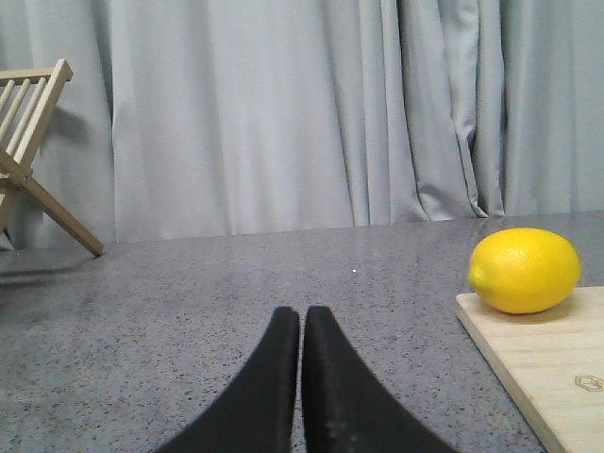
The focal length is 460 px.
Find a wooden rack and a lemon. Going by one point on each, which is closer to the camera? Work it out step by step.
Wooden rack: at (33, 152), depth ≈ 55.3 cm
Lemon: at (526, 270), depth ≈ 33.4 cm
Comparison: 33.4 < 55.3
Closer: lemon
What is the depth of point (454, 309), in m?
0.423
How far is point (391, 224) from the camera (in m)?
0.734
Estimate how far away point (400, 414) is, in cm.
6.9
